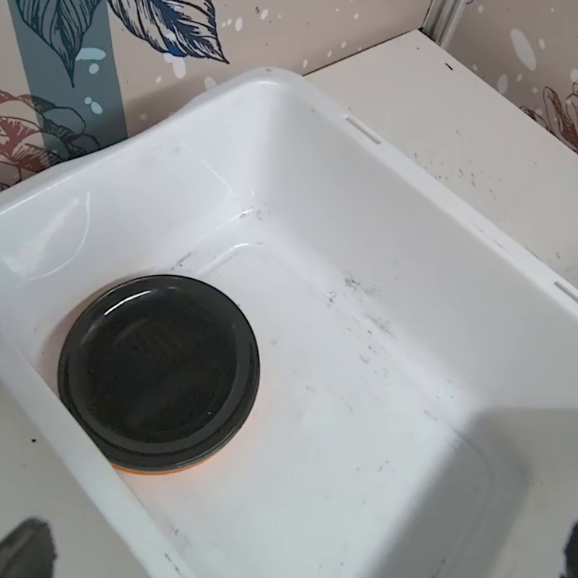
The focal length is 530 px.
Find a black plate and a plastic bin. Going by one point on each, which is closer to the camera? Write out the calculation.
Black plate: at (158, 360), depth ~ 42.2 cm
Plastic bin: at (64, 222), depth ~ 36.2 cm
Compare the depths: 36.2 < 42.2
Answer: plastic bin
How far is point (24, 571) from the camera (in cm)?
8.5
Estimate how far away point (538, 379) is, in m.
0.417
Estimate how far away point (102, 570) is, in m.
0.353
